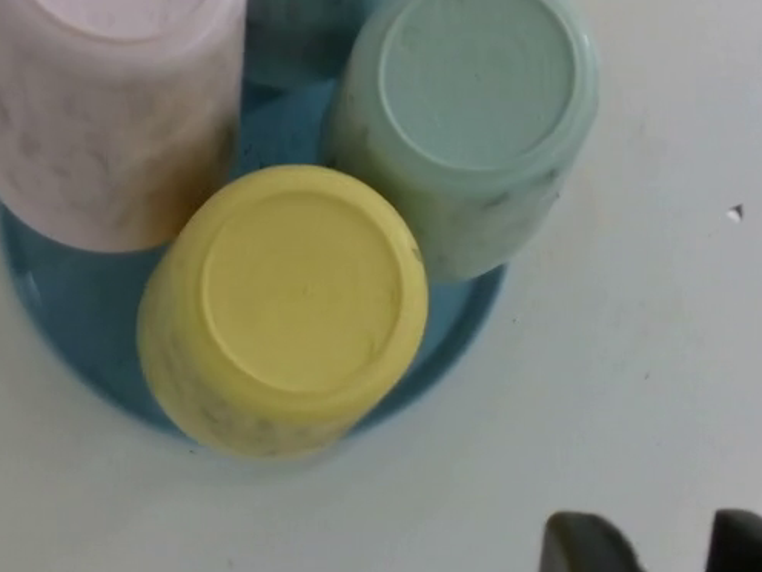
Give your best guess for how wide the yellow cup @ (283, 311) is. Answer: 7.8 cm.
